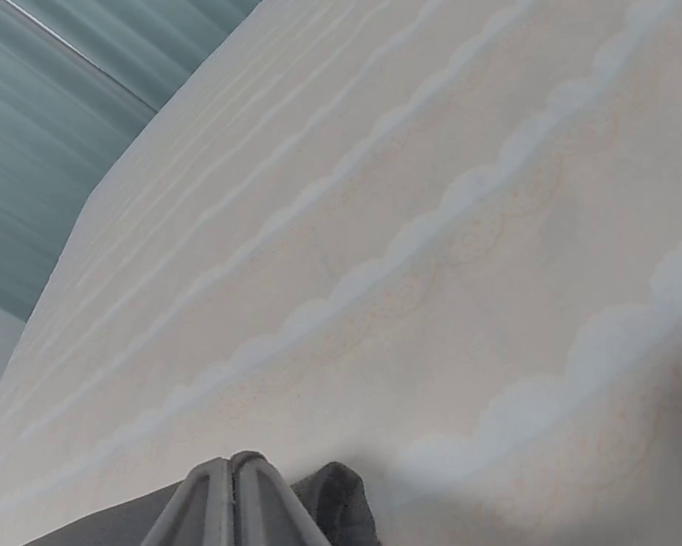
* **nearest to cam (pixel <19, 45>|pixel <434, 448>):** pixel <434, 448>
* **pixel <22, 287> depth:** 1666 millimetres
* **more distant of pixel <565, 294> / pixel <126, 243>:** pixel <126, 243>
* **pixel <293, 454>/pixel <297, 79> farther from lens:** pixel <297, 79>
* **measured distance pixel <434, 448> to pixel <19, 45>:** 1716 millimetres
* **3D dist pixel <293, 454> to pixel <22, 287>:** 2338 millimetres
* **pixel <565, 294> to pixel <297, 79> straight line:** 303 millimetres
